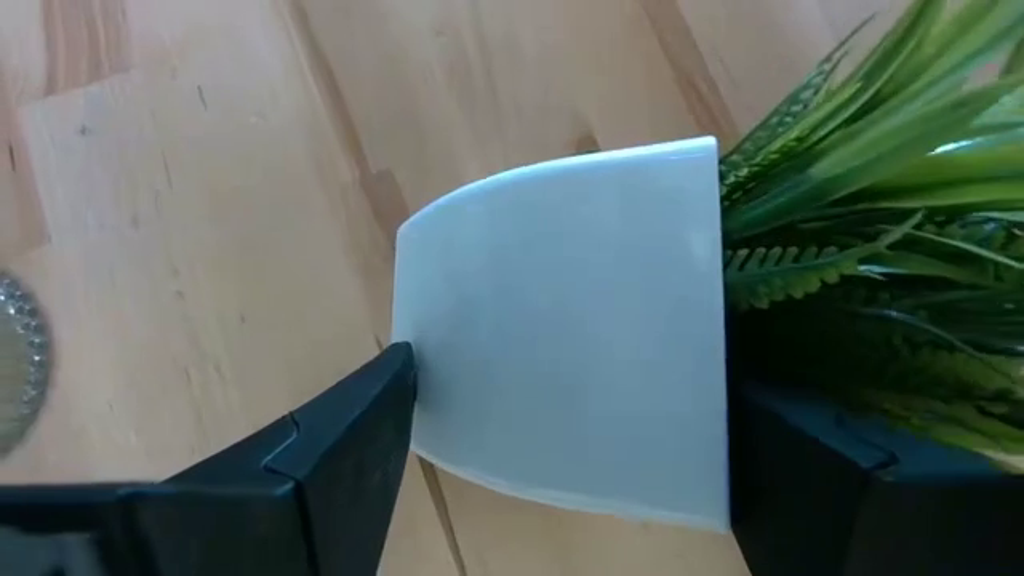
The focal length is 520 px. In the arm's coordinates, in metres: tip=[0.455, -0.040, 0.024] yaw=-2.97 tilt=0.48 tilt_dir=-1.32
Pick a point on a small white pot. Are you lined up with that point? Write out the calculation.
Small white pot: pixel (559, 352)
Going straight down, the gripper lands at: (560, 373)
Gap right in the picture ≈ -0.002 m
Gap up in the picture ≈ 0.004 m
Picture right, in the arm's axes = (cos(yaw), sin(yaw)) = (cos(-2.97), sin(-2.97)) = (-0.985, -0.171)
Picture up, in the arm's axes = (-sin(yaw), cos(yaw)) = (0.171, -0.985)
Move = gap right × picture right + gap up × picture up = -0.002 × (-0.985, -0.171) + 0.004 × (0.171, -0.985) = (0.003, -0.004) m
Goal = tip + move = (0.455, -0.040) + (0.003, -0.004) = (0.458, -0.044) m
Length of the move = √(0.003² + (-0.004)²) = 0.005 m
Lined up (within 0.02 m)? 0.005 < 0.02, so yes
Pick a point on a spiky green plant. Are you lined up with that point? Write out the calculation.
Spiky green plant: pixel (866, 240)
Going straight down, the gripper lands at: (560, 373)
Gap right in the picture ≈ 0.044 m
Gap up in the picture ≈ 0.022 m
Picture right, in the arm's axes = (cos(yaw), sin(yaw)) = (cos(-2.97), sin(-2.97)) = (-0.985, -0.171)
Picture up, in the arm's axes = (-sin(yaw), cos(yaw)) = (0.171, -0.985)
Move = gap right × picture right + gap up × picture up = 0.044 × (-0.985, -0.171) + 0.022 × (0.171, -0.985) = (-0.040, -0.029) m
Goal = tip + move = (0.455, -0.040) + (-0.040, -0.029) = (0.415, -0.069) m
Length of the move = √((-0.040)² + (-0.029)²) = 0.049 m
Lined up (within 0.02 m)? 0.049 ≥ 0.02, so no
